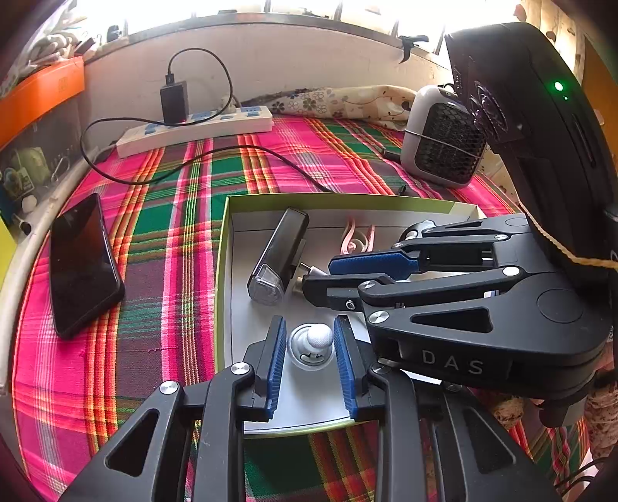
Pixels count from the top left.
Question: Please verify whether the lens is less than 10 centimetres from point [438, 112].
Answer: no

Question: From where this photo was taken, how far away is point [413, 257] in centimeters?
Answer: 12.2

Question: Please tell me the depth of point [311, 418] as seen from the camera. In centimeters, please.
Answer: 10.2

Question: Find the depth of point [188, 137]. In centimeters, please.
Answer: 29.4

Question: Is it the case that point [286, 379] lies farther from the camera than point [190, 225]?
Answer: no

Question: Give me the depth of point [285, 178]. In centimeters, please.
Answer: 24.4

